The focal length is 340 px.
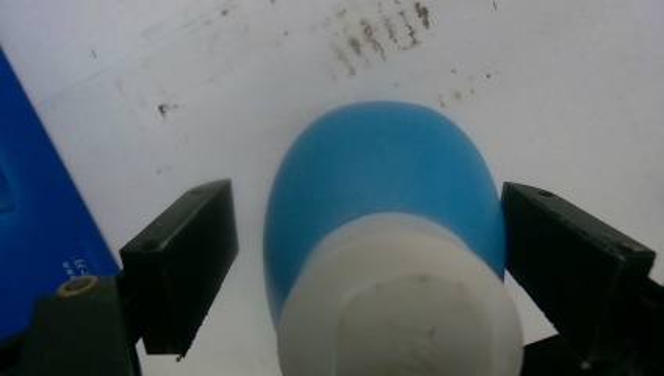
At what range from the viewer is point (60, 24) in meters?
0.22

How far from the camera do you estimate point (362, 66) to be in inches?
8.54

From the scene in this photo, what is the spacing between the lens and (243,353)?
25.8 centimetres

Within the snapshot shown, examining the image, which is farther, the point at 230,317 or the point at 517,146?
the point at 230,317

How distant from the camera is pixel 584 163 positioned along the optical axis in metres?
0.22

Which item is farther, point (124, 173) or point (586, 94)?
point (124, 173)

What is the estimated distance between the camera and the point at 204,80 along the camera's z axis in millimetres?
225

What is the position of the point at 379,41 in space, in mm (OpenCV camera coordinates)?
(30, -93, 214)

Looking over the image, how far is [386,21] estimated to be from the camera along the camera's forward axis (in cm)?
21.1

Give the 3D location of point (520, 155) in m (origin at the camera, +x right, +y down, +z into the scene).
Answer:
(0.123, -0.021, 0.220)

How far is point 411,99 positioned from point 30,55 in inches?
10.13

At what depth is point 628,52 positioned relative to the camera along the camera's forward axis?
20.6cm

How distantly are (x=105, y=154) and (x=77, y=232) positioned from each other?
0.185ft

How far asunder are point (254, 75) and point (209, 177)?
0.249 ft

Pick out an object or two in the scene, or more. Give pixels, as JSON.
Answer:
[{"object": "white cap", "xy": [400, 312]}, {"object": "blue bottle", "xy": [384, 195]}]

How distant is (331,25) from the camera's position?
0.702 ft

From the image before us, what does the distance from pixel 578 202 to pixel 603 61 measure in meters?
0.09

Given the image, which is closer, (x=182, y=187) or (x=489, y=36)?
(x=489, y=36)
